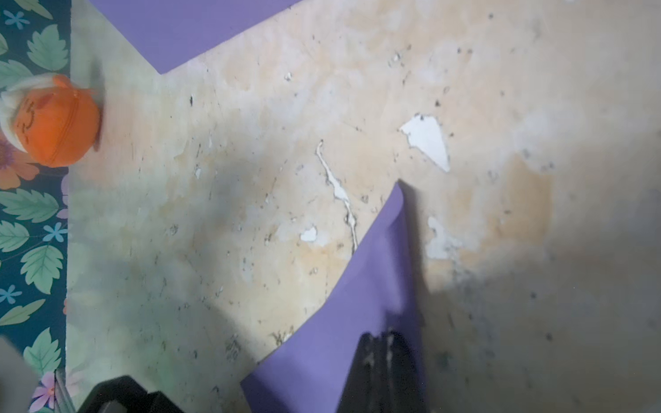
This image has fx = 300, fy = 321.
**Question:** Could you estimate how much farther the orange plush toy seen at x=52, y=127 is from the camera than the surface at x=212, y=38? Roughly is fine.
**Answer:** 17 centimeters.

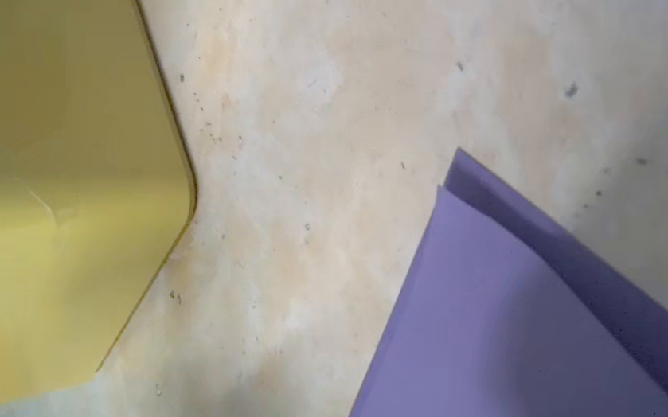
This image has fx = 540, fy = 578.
**Question:** Could you estimate how much farther the surface at x=296, y=24 is from the camera than the surface at x=524, y=40? Roughly is fine.
**Answer:** 6 centimeters.

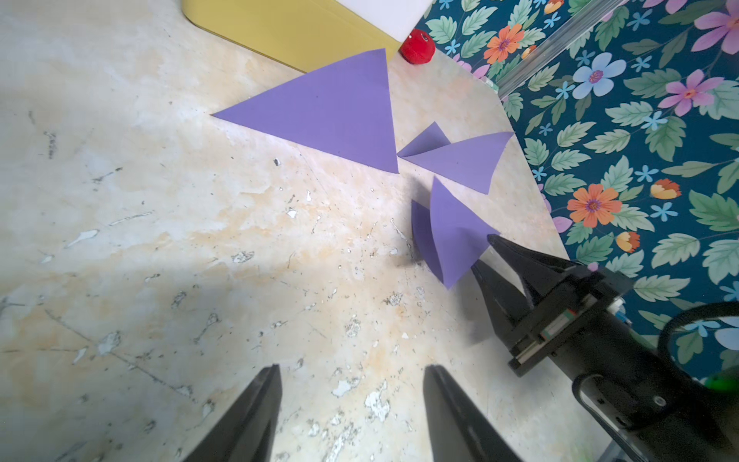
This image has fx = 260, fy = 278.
**Question:** Could you estimate how much farther the surface at x=568, y=74 is from the camera than the surface at x=348, y=374? Roughly is fine.
**Answer:** 43 centimeters.

